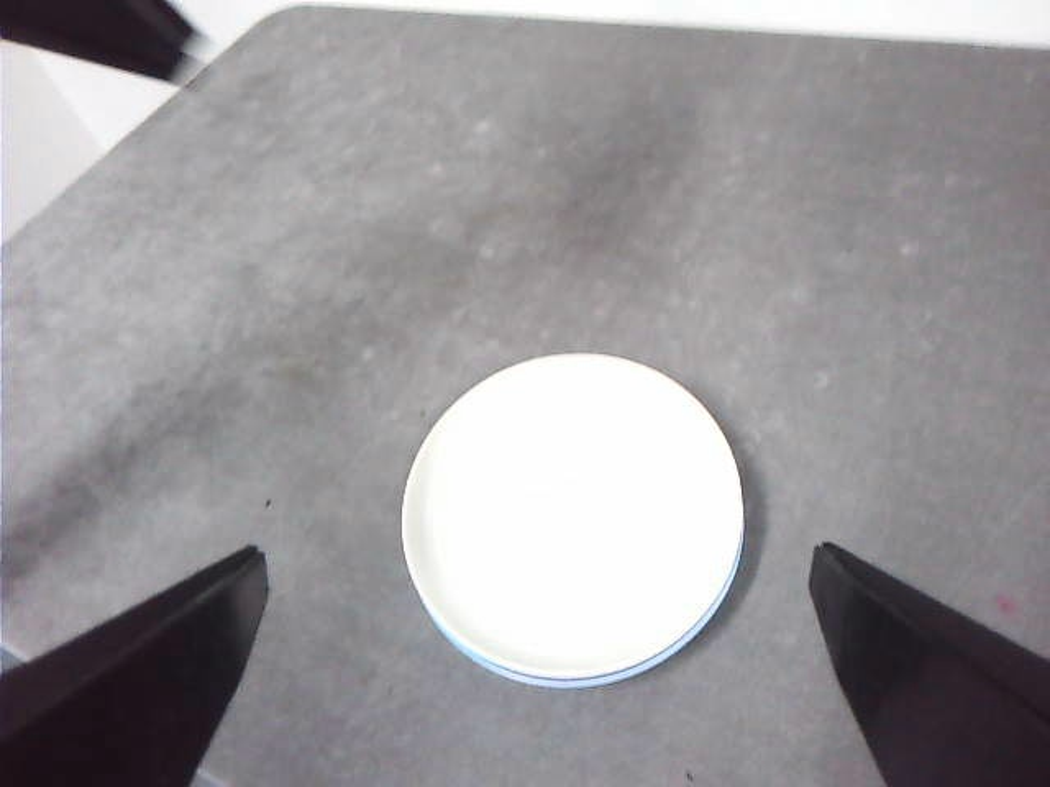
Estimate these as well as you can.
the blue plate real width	207 mm
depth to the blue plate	398 mm
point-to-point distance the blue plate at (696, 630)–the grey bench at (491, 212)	402 mm
